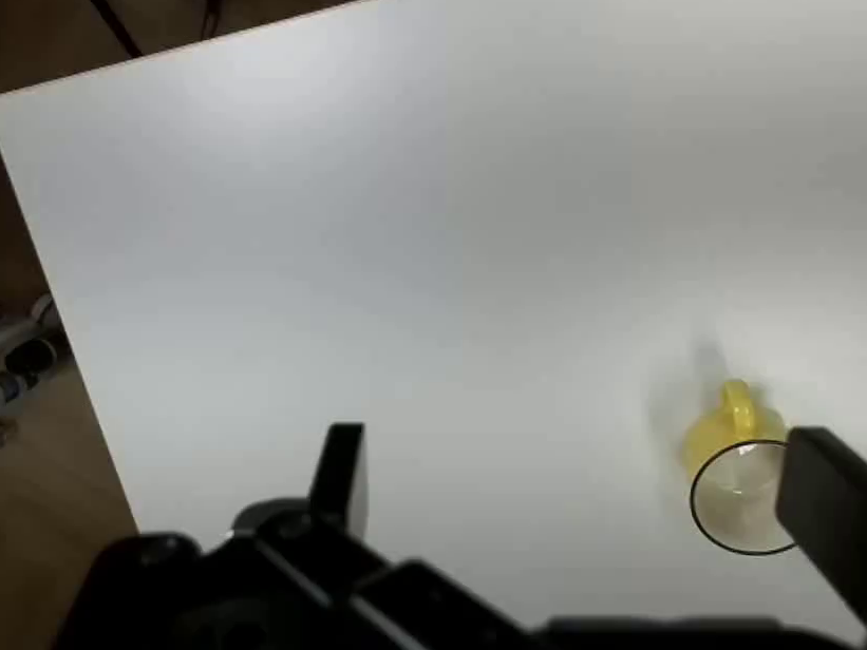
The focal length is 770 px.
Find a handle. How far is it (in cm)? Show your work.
Location: (740, 407)
Opposite edges: (730, 381), (750, 438)
Size in the image = sqrt((750 - 730)^2 + (438 - 381)^2) = 60 px
Actual size: about 4.4 cm
Depth = focal length * actual size / size in the image = 770 * 4.4 / 60 = 56.5 cm
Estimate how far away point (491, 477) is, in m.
0.69
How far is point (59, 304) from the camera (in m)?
0.70
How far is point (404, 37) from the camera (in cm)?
57.2
